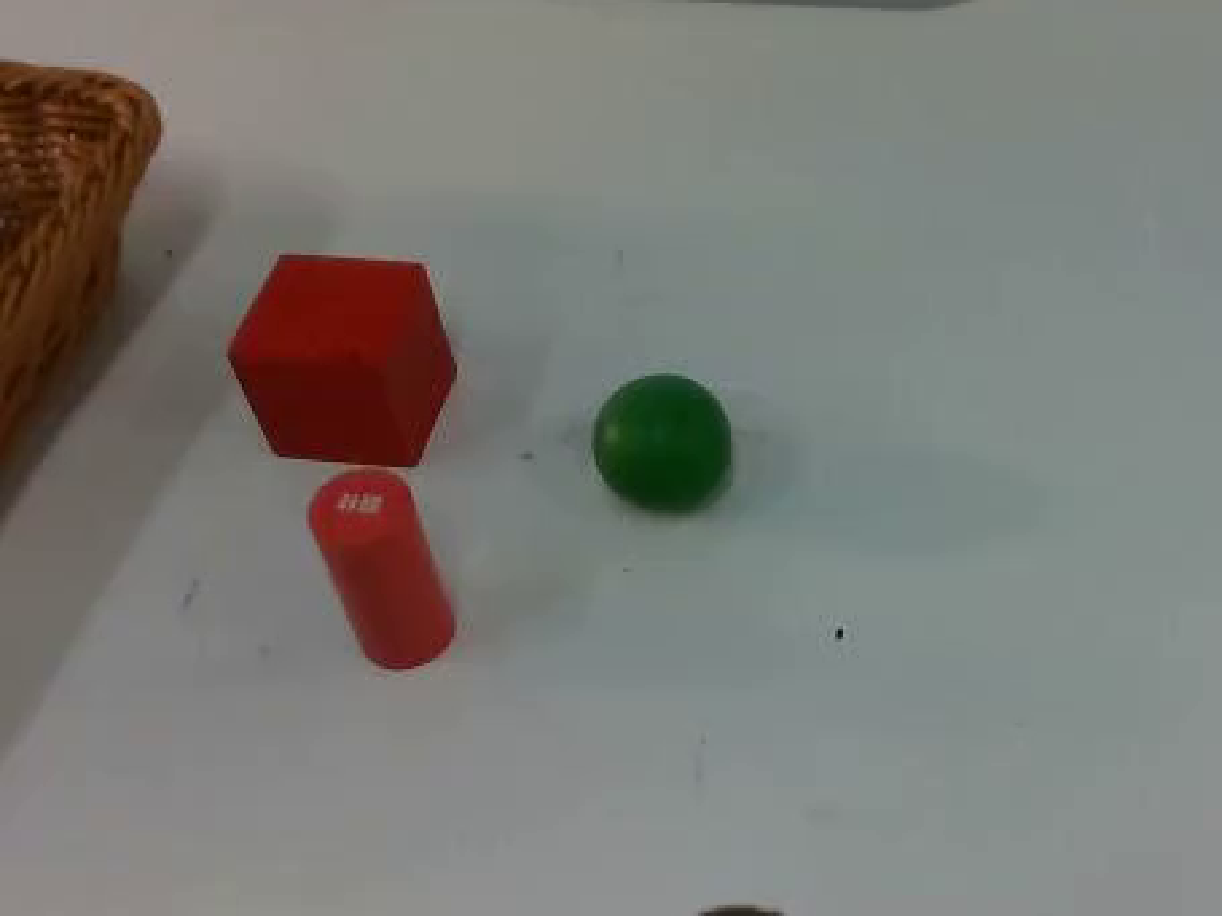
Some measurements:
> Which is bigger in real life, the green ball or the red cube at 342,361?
The red cube.
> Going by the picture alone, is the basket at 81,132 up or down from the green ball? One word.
Up.
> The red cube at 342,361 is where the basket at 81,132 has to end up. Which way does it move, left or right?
Right.
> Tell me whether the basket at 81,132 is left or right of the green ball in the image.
Left.
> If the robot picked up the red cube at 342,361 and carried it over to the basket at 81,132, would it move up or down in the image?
Up.
